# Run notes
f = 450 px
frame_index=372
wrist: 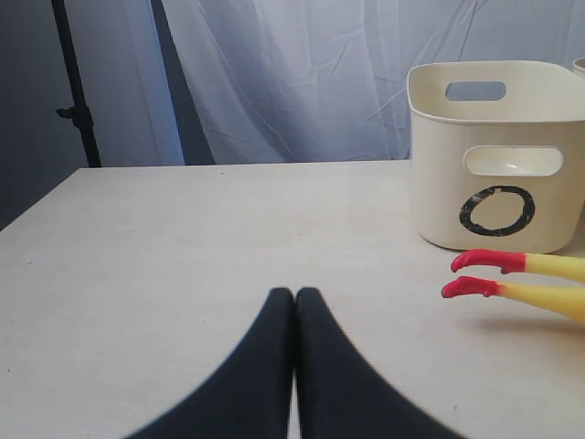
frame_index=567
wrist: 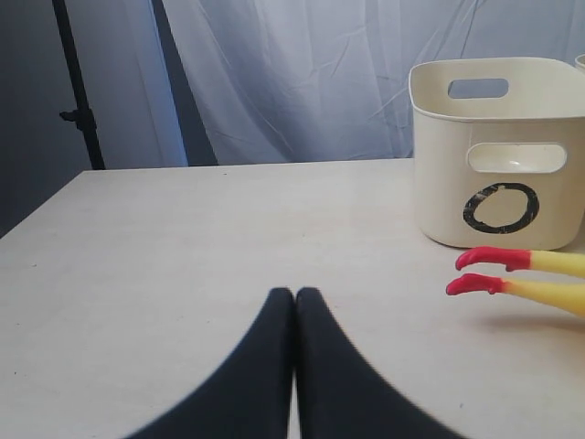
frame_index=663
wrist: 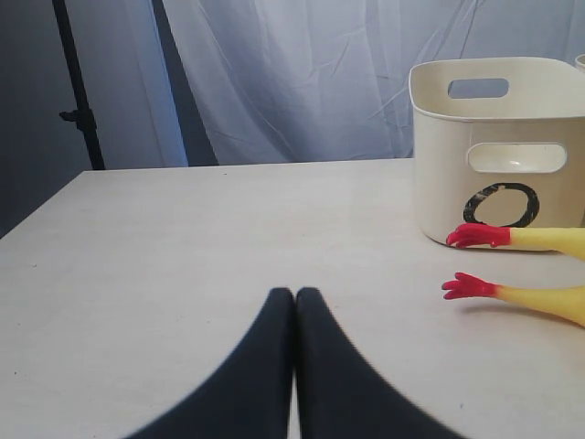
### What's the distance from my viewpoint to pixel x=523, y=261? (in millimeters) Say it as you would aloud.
four hundred forty-two millimetres

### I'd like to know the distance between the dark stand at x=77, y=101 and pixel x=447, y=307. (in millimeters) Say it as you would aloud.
six hundred ninety-three millimetres

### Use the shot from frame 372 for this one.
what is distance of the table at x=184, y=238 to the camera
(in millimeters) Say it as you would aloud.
five hundred thirty millimetres

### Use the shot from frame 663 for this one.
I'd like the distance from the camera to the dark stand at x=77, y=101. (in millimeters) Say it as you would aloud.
seven hundred eighty-eight millimetres

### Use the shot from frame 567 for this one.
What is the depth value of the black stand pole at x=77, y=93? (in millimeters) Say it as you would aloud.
seven hundred eighty-three millimetres

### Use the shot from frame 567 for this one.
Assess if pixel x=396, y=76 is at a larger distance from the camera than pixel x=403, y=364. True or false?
true

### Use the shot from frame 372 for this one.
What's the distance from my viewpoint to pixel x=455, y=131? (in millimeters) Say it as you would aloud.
three hundred ninety-nine millimetres

